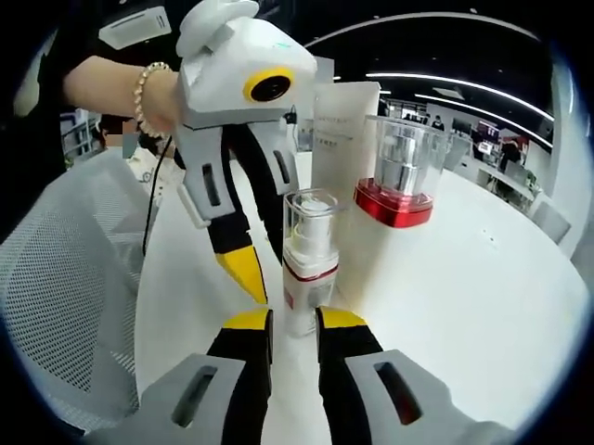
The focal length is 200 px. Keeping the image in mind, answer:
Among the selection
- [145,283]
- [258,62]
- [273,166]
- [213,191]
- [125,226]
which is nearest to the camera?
[258,62]

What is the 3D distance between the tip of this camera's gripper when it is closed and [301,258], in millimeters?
49

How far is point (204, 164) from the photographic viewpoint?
0.106 metres

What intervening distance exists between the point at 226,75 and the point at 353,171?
0.090m

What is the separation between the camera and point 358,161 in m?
0.111

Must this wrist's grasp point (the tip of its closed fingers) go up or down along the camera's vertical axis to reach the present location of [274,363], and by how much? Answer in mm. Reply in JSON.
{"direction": "down", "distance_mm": 57}

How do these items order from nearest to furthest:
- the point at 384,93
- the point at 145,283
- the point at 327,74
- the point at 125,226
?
the point at 145,283, the point at 125,226, the point at 327,74, the point at 384,93

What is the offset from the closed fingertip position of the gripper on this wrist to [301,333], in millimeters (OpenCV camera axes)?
(-6, 34, 15)

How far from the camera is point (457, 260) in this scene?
0.221 metres

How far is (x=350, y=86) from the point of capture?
0.097 m

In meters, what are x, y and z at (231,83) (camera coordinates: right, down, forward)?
(-0.030, -0.067, 0.073)

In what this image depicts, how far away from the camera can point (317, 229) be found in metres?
0.091

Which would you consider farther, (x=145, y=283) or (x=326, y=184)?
(x=145, y=283)

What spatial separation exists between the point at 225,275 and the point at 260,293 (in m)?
0.104

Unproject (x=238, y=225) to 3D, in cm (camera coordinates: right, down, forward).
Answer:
(-3.4, 0.1, 11.7)

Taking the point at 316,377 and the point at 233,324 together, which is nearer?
the point at 233,324

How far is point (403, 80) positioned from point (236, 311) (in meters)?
5.755

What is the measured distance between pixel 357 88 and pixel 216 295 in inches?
8.57

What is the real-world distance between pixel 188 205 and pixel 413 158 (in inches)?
4.70

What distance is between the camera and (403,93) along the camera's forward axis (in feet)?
11.956

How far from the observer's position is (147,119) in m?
0.116

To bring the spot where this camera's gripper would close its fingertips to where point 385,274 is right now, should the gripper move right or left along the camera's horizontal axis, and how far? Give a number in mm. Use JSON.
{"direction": "right", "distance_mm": 39}

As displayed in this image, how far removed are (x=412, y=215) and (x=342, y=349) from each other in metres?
0.067

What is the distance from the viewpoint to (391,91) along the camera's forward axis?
380.8cm

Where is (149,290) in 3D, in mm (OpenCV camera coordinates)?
(-171, 80, 178)

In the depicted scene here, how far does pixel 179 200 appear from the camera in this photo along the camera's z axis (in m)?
0.382

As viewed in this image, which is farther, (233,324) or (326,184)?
(326,184)
